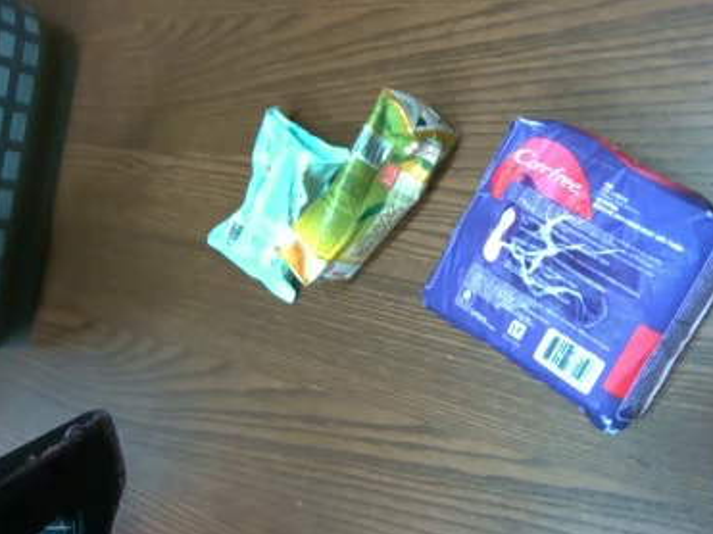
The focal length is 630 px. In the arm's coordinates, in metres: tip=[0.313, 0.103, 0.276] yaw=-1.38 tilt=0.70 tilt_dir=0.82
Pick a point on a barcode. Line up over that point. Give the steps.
Barcode: at (564, 356)
Spot straight below the gripper: (633, 342)
Error right in the image ~ -0.033 m
Error up in the image ~ -0.009 m
Image right, in the arm's axes = (cos(yaw), sin(yaw)) = (cos(-1.38), sin(-1.38)) = (0.190, -0.982)
Image up, in the arm's axes = (-sin(yaw), cos(yaw)) = (0.982, 0.190)
Move = error right * image right + error up * image up = -0.033 * (0.190, -0.982) + (-0.009) * (0.982, 0.190) = (-0.015, 0.031) m
New position = tip + move = (0.313, 0.103) + (-0.015, 0.031) = (0.298, 0.134) m
Distance to move = sqrt((-0.015)**2 + 0.031**2) = 0.034 m
Lined up already (within 0.02 m)? 0.034 >= 0.02, so no
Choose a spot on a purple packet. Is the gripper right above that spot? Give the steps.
Purple packet: at (592, 250)
Spot straight below the gripper: (633, 342)
Error right in the image ~ -0.018 m
Error up in the image ~ 0.044 m
Image right, in the arm's axes = (cos(yaw), sin(yaw)) = (cos(-1.38), sin(-1.38)) = (0.190, -0.982)
Image up, in the arm's axes = (-sin(yaw), cos(yaw)) = (0.982, 0.190)
Move = error right * image right + error up * image up = -0.018 * (0.190, -0.982) + 0.044 * (0.982, 0.190) = (0.040, 0.026) m
New position = tip + move = (0.313, 0.103) + (0.040, 0.026) = (0.353, 0.129) m
Distance to move = sqrt(0.040**2 + 0.026**2) = 0.048 m
Lined up (within 0.02 m)? 0.048 >= 0.02, so no
